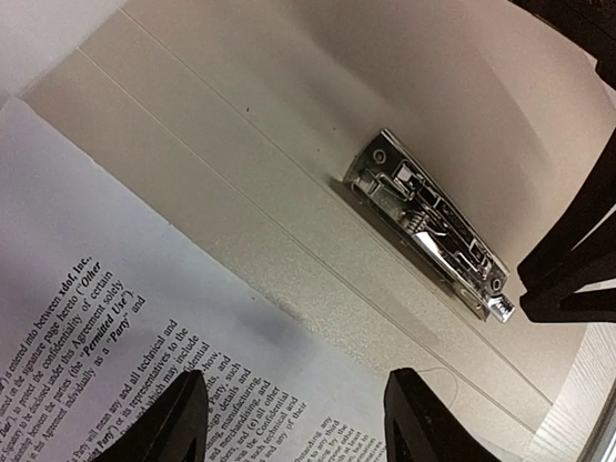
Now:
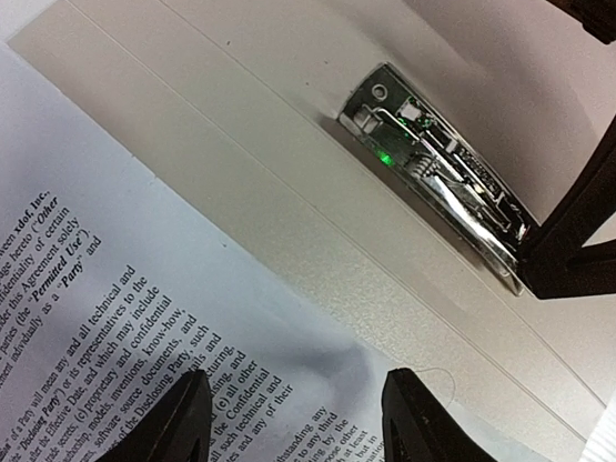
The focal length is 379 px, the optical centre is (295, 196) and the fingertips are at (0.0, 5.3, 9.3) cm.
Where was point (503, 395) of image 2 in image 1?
[465, 399]
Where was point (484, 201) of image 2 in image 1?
[461, 248]
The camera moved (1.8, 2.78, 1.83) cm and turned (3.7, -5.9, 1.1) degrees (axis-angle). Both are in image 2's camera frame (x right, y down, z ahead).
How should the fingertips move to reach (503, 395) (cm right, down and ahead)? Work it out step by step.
In image 1: (465, 399)
Lens distortion: too large to triangulate
Depth by eye ≈ 11.6 cm
Right of the camera ≈ 8.0 cm
Down from the camera ≈ 7.6 cm
Offset = (right, down, depth) − fingertips = (8.0, 7.6, 11.6) − (0.0, 5.3, 9.3) = (8.0, 2.3, 2.3) cm
Is that point where the fingertips would close? no
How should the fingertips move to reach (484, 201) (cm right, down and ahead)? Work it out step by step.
In image 1: (461, 248)
Lens distortion: large, but it has little effect on this depth
Corrected for the turn = (461, 248) rotated by (-3.7, 5.9, -1.1) degrees = (513, 273)
Disparity in y = 273 − 201 = 72 px
Pixels from centre = 273 − 196 = 77 px
Depth = (focal length × move down − pixels from centre × move ahead) / disparity = (379 × 2.78 − 77 × 1.83) / 72 = (1053.62 − 140.91) / 72 = 912.71 / 72 = 12.7 cm
Right of the camera ≈ 7.0 cm
Down from the camera ≈ 0.2 cm
Offset = (right, down, depth) − fingertips = (7.0, 0.2, 12.7) − (0.0, 5.3, 9.3) = (7.0, -5.1, 3.4) cm
Is that point where the fingertips would close? no
